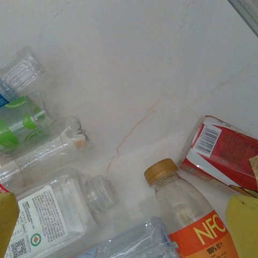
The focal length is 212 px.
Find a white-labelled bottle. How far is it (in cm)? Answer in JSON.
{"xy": [47, 212], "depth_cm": 23.9}
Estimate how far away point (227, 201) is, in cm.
26.1
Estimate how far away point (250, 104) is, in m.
0.299
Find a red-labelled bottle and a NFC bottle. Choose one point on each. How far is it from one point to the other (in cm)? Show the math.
Red-labelled bottle: at (238, 156), depth ≈ 21.7 cm
NFC bottle: at (192, 225), depth ≈ 20.9 cm
Offset across the image ≈ 8.5 cm
Depth offset = 21.7 - 20.9 = 0.8 cm
Distance = √(offset across the image² + depth offset²) = √(8.5² + 0.8²) = 8.5 cm
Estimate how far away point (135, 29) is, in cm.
37.0
